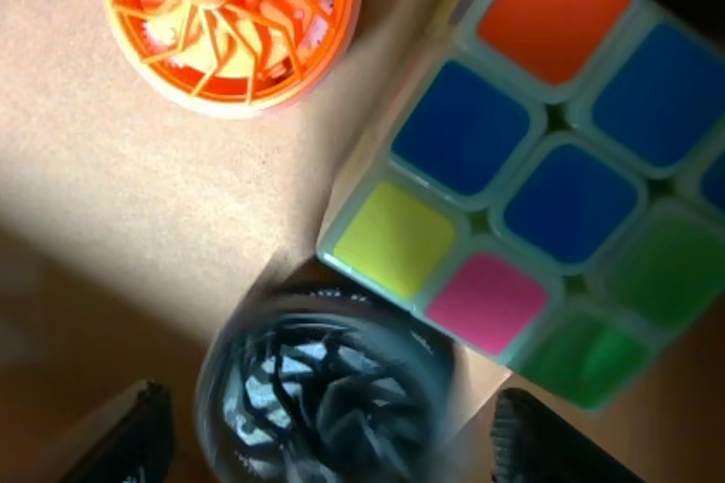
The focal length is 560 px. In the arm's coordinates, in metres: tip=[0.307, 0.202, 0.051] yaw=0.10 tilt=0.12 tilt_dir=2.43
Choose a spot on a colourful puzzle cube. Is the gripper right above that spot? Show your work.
Colourful puzzle cube: pixel (582, 170)
Going straight down, the gripper lands at: (339, 341)
Gap right in the picture ≈ 0.039 m
Gap up in the picture ≈ 0.043 m
Picture right, in the arm's axes = (cos(yaw), sin(yaw)) = (cos(0.10), sin(0.10)) = (0.995, 0.100)
Picture up, in the arm's axes = (-sin(yaw), cos(yaw)) = (-0.100, 0.995)
Move = gap right · picture right + gap up · picture up = 0.039 · (0.995, 0.100) + 0.043 · (-0.100, 0.995) = (0.035, 0.047) m
Goal = tip + move = (0.307, 0.202) + (0.035, 0.047) = (0.342, 0.249) m
Length of the move = √(0.035² + 0.047²) = 0.059 m
Lined up (within 0.02 m)? 0.059 ≥ 0.02, so no
